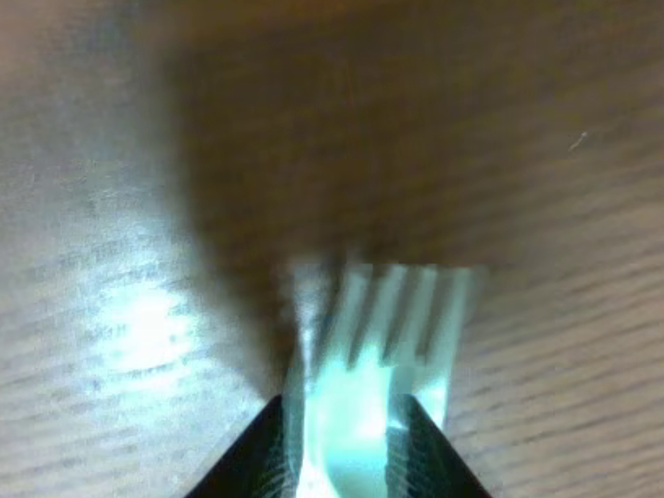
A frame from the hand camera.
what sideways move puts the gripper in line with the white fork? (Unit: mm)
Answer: Maybe 10 mm right.
